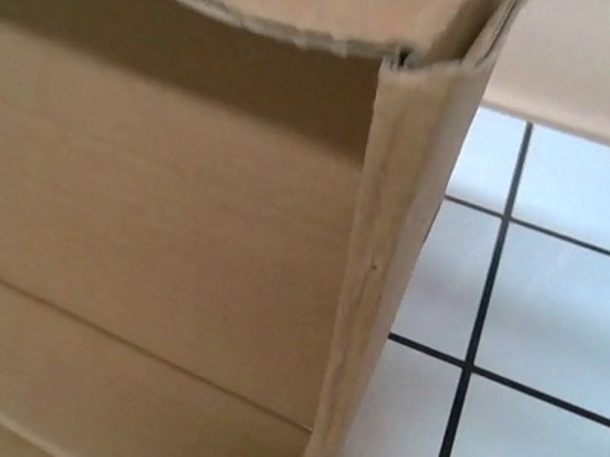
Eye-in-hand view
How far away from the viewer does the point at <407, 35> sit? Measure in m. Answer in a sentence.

From the viewpoint of this photo, the point at <407, 35> is 0.074 metres away.

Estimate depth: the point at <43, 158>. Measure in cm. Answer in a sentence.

In camera coordinates, the point at <43, 158> has a depth of 17.4 centimetres.

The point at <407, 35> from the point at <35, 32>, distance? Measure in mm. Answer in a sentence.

The point at <407, 35> and the point at <35, 32> are 107 millimetres apart.

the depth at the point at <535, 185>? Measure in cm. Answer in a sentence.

In this image, the depth of the point at <535, 185> is roughly 33.6 centimetres.

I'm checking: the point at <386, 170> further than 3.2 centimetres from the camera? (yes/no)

yes

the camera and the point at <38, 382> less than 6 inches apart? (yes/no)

no

